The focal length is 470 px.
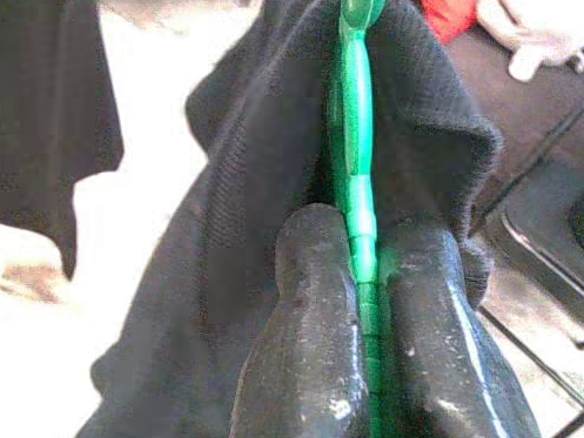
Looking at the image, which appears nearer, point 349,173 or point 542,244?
point 349,173

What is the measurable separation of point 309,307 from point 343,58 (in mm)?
55

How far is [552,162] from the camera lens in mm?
895

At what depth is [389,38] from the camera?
9.7cm

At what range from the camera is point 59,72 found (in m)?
0.417

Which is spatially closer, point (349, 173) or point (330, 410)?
point (330, 410)

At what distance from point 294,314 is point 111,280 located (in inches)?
34.78

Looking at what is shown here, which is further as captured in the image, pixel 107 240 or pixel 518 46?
pixel 518 46

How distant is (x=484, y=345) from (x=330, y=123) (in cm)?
6.4

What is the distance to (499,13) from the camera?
43.01 inches

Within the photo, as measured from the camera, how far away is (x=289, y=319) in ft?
0.212

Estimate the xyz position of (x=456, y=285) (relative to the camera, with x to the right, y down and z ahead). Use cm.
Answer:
(2.5, 1.0, 6.9)

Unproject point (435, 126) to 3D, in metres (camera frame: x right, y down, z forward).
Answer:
(0.030, -0.019, 0.097)

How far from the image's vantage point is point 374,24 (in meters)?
0.097

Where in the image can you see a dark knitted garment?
[240, 217]

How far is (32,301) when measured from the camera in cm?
81.4

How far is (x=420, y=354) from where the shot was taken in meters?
0.059

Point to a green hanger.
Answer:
(356, 159)
